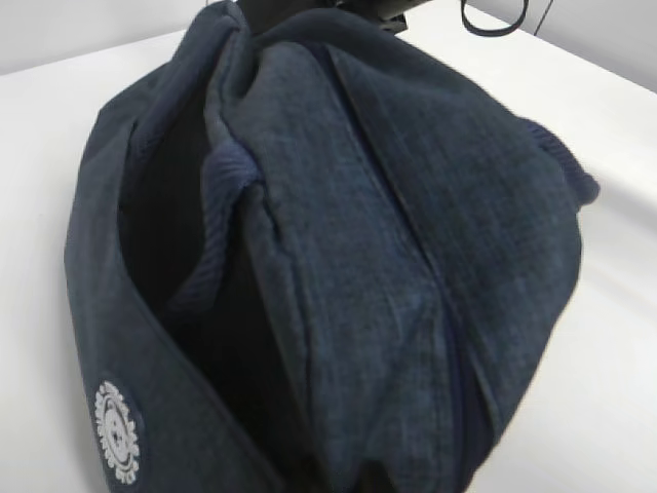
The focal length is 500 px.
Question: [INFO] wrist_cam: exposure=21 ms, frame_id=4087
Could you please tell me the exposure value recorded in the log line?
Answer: The recorded exposure is 21 ms.

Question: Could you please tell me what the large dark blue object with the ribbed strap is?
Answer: It looks like a soft fabric bag.

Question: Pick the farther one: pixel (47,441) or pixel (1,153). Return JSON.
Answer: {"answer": "pixel (1,153)"}

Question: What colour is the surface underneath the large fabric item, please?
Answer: White or off-white.

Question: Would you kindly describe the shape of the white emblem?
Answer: It is roughly round with a bumpy, scalloped edge.

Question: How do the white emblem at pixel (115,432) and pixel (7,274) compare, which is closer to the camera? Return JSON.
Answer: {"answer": "white emblem at pixel (115,432)"}

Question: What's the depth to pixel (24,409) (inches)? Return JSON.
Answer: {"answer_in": 9.3}

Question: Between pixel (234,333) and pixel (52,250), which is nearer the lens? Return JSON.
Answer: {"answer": "pixel (234,333)"}

